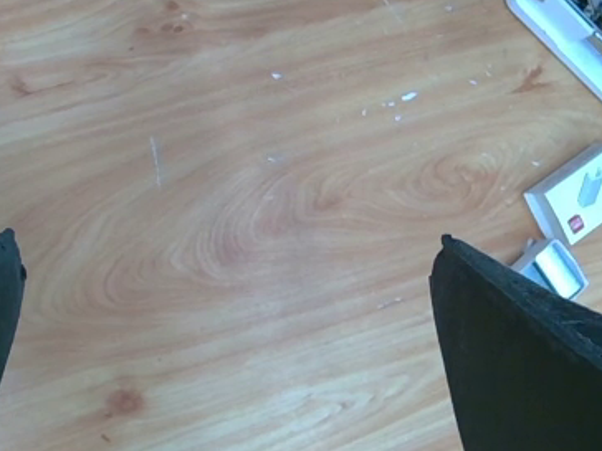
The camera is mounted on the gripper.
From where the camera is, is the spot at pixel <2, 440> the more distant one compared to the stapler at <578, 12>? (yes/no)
no
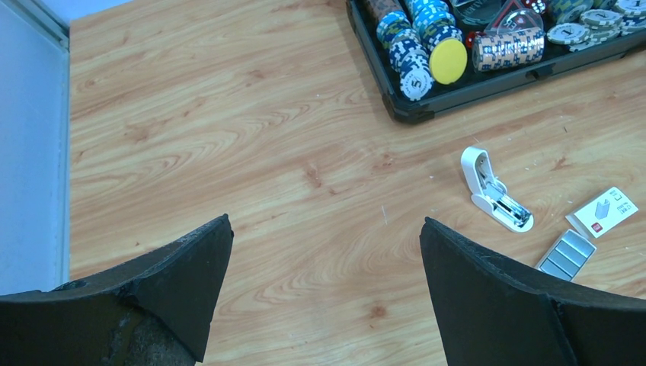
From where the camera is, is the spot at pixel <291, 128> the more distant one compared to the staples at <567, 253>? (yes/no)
yes
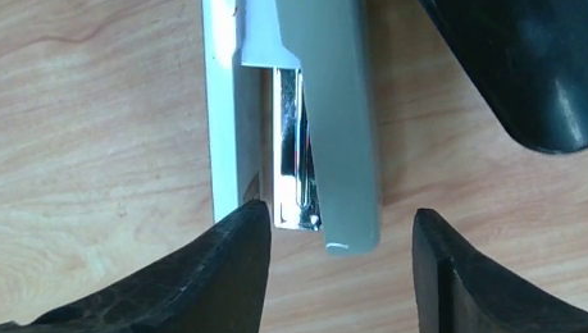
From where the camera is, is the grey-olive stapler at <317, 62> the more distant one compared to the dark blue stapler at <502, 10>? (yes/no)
yes
